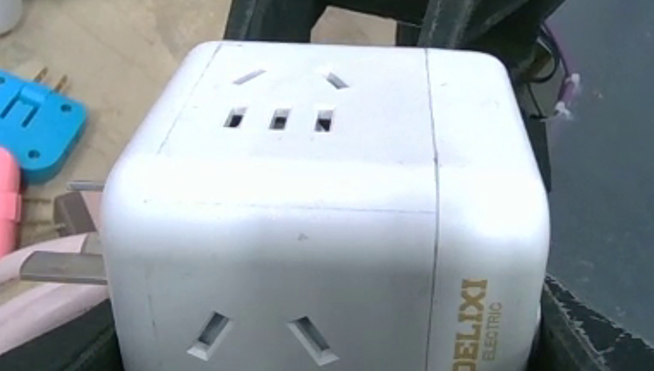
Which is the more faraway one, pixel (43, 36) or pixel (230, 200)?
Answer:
pixel (43, 36)
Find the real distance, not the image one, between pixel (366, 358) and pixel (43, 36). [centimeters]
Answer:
around 43.4 cm
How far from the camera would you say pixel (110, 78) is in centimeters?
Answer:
around 47.4 cm
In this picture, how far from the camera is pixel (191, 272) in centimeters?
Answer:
around 9.5 cm
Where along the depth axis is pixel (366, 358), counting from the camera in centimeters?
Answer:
around 9.9 cm
